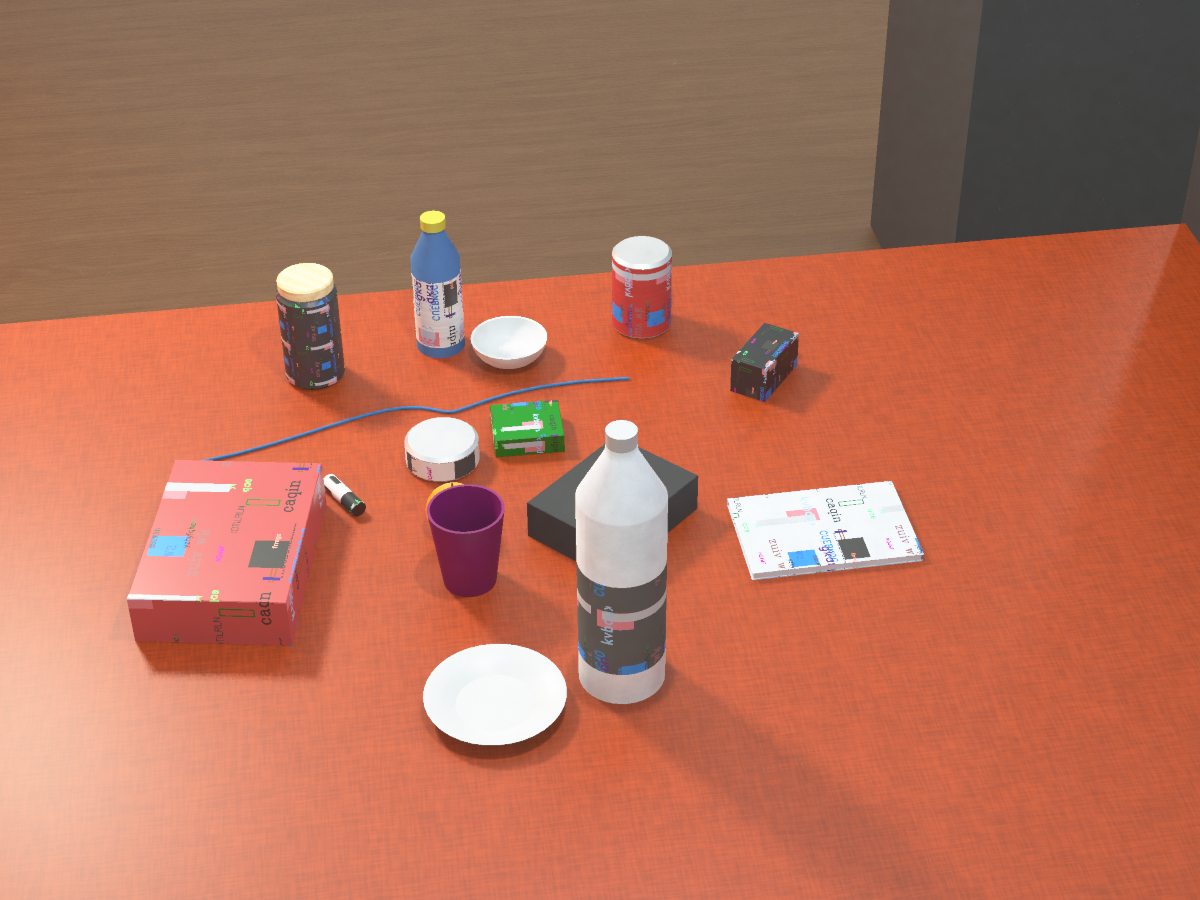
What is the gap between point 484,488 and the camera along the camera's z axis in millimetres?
2155

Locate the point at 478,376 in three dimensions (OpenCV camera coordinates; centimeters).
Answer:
(-14.8, -9.0, 248.5)

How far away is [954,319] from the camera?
101.38 inches

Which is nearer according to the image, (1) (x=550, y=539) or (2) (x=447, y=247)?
(1) (x=550, y=539)

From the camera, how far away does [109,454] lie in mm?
2368

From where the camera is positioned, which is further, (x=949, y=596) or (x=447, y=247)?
(x=447, y=247)

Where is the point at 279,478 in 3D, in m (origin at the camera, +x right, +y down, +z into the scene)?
(-0.352, 0.031, 2.233)

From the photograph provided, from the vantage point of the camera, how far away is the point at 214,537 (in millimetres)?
2155

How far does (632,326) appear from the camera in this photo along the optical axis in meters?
2.531

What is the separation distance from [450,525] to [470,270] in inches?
70.28

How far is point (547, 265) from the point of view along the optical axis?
12.858 ft

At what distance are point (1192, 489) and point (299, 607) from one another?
100.6cm

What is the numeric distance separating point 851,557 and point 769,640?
15.3cm

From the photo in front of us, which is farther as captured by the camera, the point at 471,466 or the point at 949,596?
the point at 471,466

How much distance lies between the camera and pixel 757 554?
220.3 centimetres

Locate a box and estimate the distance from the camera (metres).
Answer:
[527,428], 2.360 metres

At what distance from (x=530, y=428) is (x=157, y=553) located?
46.4 centimetres

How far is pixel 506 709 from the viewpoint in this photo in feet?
6.653
